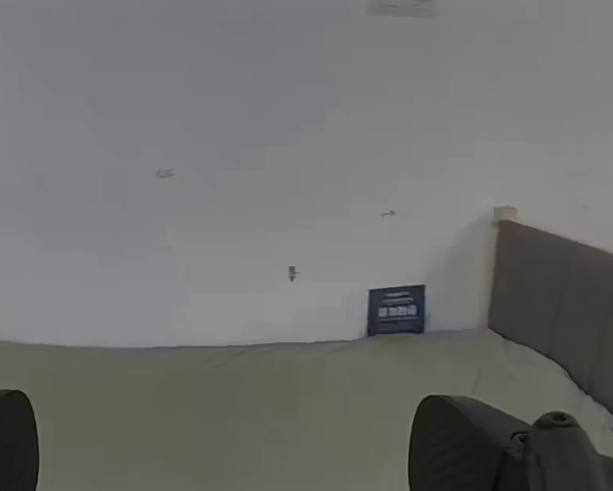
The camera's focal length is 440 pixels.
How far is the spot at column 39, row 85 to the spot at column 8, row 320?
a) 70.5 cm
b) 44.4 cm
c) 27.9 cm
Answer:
a
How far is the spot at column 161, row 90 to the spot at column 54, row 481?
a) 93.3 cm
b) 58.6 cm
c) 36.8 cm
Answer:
a
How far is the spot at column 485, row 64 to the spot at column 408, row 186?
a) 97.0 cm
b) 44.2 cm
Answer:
b
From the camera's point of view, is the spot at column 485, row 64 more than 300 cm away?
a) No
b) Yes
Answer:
a
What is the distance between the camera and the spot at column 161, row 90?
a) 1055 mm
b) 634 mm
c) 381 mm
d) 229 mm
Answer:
a
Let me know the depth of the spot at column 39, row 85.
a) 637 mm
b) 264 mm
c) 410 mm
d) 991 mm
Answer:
d
